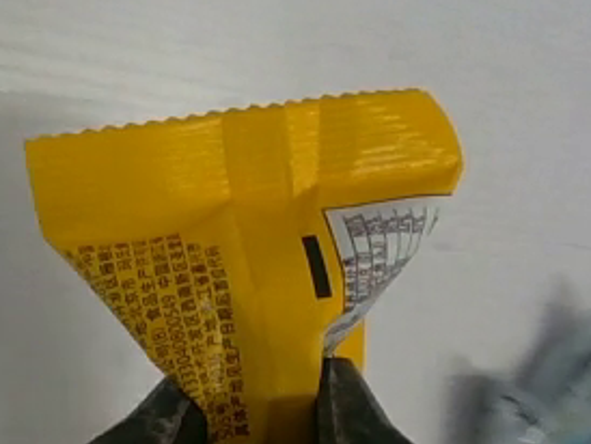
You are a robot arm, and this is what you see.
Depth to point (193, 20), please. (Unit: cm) 22.0cm
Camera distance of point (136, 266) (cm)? 11.9cm
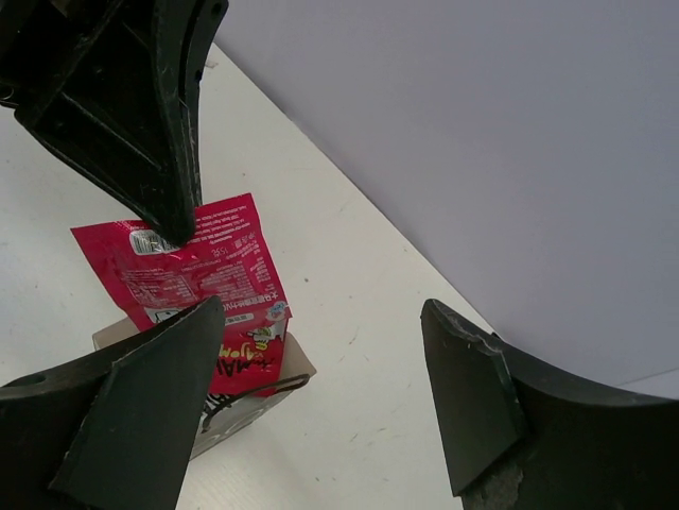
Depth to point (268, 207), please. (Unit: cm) 66.9cm
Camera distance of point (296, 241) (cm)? 65.6cm
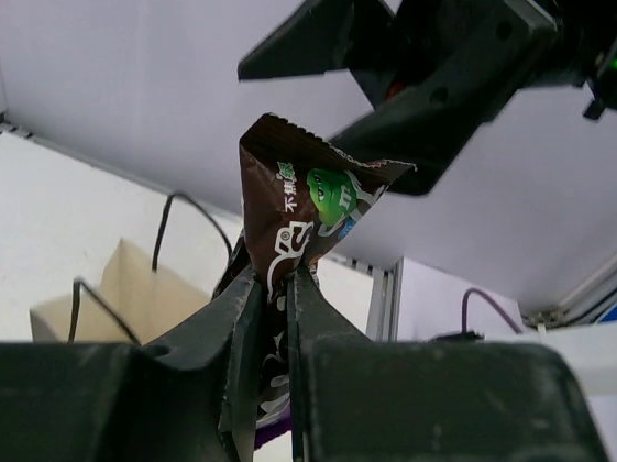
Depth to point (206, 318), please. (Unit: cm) 9.4cm
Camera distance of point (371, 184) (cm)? 14.5cm
